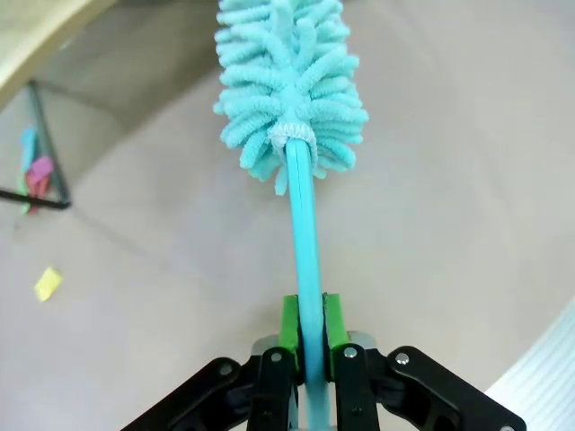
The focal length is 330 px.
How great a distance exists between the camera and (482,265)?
25.9cm

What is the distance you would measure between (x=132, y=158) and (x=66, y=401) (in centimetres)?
27.6

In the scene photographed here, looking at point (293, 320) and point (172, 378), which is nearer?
point (293, 320)

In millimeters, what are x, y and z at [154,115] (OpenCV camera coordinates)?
(-130, -100, 280)

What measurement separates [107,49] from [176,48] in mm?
94

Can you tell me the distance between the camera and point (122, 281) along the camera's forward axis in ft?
0.875

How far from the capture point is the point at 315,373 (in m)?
0.119

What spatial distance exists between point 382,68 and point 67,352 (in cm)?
42.2

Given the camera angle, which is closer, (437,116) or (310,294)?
(310,294)

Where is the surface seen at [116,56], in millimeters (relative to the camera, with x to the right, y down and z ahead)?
(-192, -181, 291)

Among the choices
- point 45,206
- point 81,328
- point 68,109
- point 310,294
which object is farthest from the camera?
point 68,109

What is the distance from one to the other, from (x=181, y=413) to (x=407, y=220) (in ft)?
0.764

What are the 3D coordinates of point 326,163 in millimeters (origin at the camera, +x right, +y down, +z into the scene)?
(18, -28, 159)

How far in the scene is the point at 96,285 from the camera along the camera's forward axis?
267 millimetres

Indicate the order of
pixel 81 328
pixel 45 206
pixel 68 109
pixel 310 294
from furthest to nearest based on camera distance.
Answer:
pixel 68 109 → pixel 81 328 → pixel 45 206 → pixel 310 294

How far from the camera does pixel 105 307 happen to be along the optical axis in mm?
265

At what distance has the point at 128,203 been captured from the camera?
0.895 ft

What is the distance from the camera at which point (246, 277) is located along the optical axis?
0.867 feet

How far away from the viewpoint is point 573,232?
0.844 feet

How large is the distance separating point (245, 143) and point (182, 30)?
24.4 cm

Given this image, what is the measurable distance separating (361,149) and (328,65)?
14.7 centimetres

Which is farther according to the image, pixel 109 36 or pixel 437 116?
pixel 109 36

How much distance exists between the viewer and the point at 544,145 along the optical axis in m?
0.265
